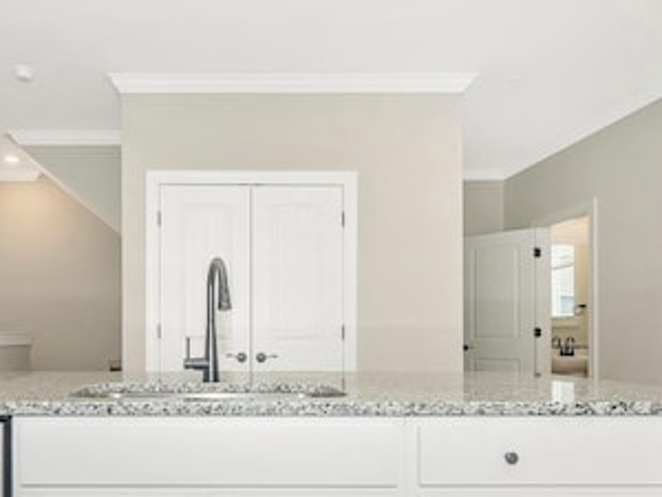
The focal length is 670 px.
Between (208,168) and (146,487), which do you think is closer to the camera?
(146,487)

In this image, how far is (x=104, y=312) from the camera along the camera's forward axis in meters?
6.48

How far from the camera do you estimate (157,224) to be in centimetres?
402

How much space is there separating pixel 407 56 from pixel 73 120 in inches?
93.8

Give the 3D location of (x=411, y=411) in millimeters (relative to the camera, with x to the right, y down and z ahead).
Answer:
(172, 364, 1504)

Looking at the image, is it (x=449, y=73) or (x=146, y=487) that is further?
(x=449, y=73)

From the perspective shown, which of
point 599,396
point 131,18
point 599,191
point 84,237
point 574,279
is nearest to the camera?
point 599,396

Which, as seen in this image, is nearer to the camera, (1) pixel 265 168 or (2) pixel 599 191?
(1) pixel 265 168

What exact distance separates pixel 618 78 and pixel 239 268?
2571 millimetres

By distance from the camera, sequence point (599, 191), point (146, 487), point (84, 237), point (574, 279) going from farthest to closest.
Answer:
1. point (574, 279)
2. point (84, 237)
3. point (599, 191)
4. point (146, 487)

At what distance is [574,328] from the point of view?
25.8 feet

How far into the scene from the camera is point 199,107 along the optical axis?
4166mm

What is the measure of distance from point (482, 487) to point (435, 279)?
281cm

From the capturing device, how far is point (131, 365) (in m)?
3.88

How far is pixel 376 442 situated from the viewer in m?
1.49

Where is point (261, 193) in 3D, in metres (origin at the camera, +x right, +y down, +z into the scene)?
(-0.44, -0.33, 4.15)

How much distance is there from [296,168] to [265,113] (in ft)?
1.27

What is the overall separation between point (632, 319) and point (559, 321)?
306 cm

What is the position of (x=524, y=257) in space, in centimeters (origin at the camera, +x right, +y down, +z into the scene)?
(153, 10, 586)

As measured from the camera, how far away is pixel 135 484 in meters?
1.39

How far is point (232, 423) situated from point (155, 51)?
110 inches

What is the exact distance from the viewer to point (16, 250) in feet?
20.9

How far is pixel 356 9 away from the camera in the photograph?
3395 millimetres
